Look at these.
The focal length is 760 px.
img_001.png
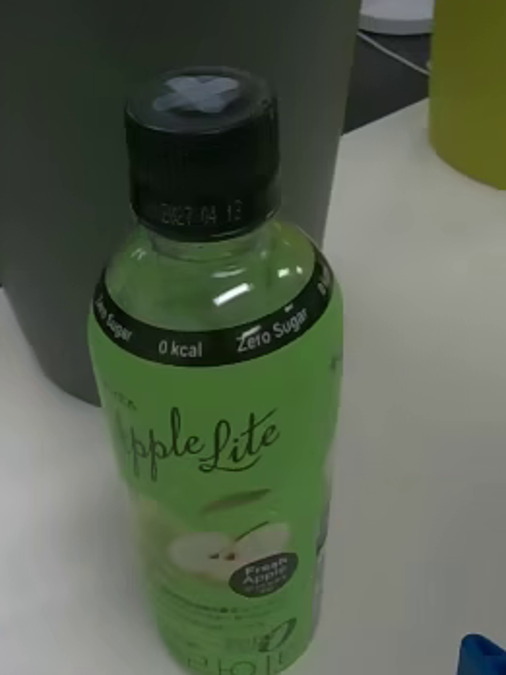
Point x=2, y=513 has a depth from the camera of 32.8 cm.
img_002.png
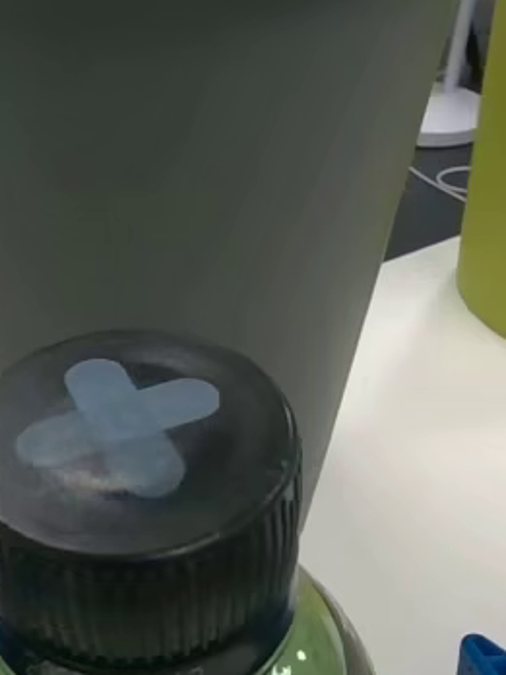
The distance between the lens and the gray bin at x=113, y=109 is 14.5 cm.
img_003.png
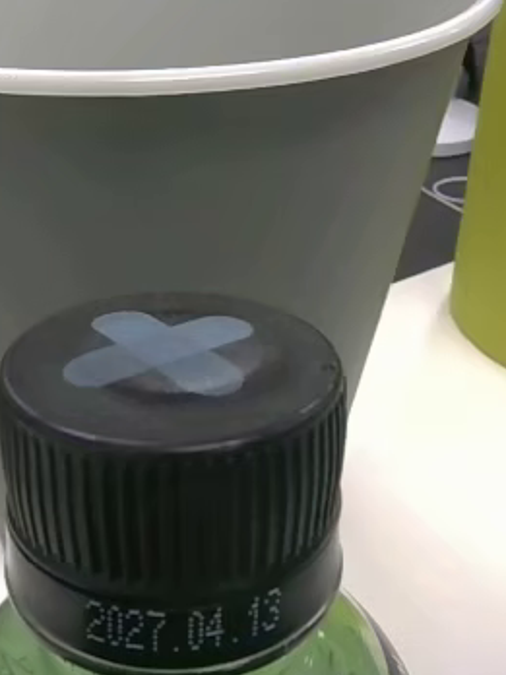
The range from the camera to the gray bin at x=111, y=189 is 17.4 cm.
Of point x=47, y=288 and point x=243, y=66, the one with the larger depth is point x=47, y=288.
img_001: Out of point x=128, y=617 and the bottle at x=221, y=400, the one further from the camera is point x=128, y=617.
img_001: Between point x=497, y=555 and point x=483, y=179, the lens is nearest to point x=497, y=555.
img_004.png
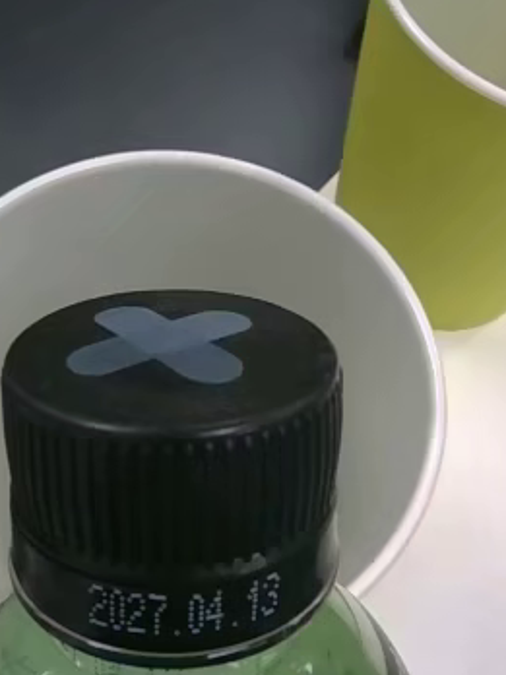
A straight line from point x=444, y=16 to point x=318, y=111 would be 117.1 cm long.
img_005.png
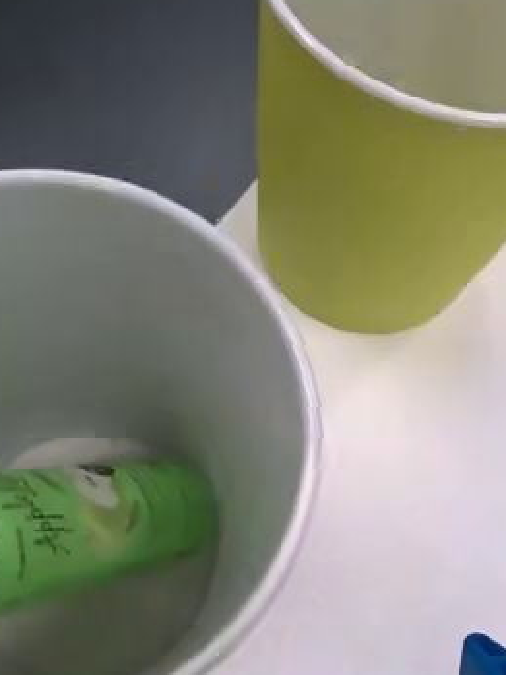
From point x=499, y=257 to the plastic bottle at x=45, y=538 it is 39.1 cm.
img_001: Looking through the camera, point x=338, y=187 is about 51.7 cm away.
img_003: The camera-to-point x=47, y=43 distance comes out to 32.6 cm.
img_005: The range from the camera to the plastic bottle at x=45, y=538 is 35.4 cm.
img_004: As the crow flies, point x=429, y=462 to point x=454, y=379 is 29.1 cm.
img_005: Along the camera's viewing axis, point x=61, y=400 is 43.8 cm out.
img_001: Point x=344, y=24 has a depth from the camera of 29.4 cm.
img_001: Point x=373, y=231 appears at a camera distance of 47.9 cm.
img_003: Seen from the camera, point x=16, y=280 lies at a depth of 19.5 cm.
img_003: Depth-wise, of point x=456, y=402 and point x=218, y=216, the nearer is point x=218, y=216.
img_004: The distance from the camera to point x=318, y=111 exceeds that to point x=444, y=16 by 114.2 cm.
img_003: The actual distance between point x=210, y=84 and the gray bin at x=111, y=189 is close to 3.3 cm.
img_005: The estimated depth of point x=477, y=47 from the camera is 50.8 cm.
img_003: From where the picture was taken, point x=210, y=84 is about 15.8 cm away.
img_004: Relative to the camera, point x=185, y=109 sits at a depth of 163.3 cm.
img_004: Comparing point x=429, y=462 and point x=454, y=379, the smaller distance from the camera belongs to point x=429, y=462.
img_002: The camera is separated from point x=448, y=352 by 42.3 cm.
